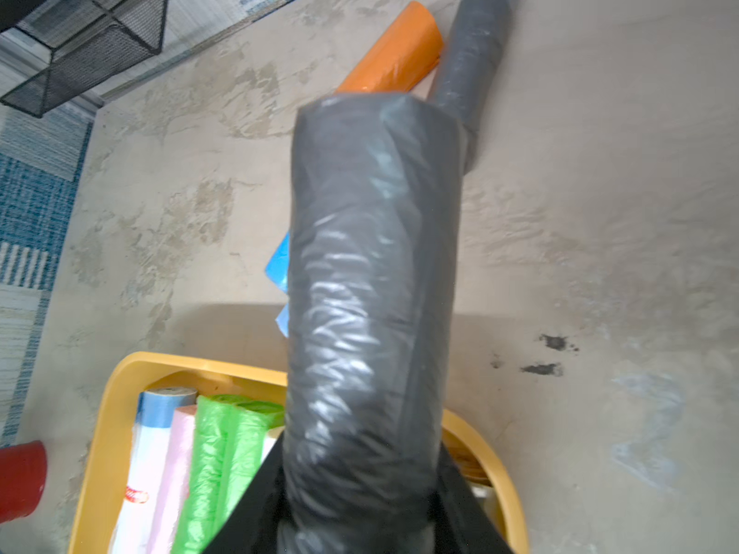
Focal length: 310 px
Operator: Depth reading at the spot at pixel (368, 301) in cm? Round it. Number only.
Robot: 7
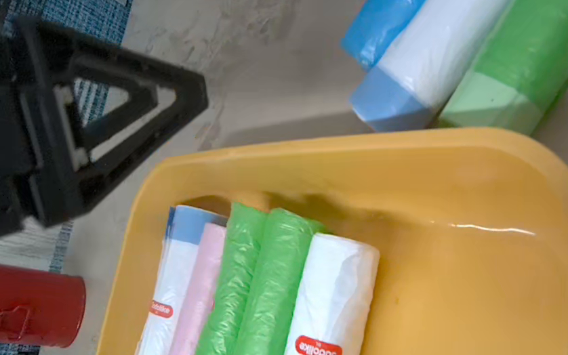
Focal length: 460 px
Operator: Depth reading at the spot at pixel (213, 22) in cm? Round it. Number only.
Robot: 55
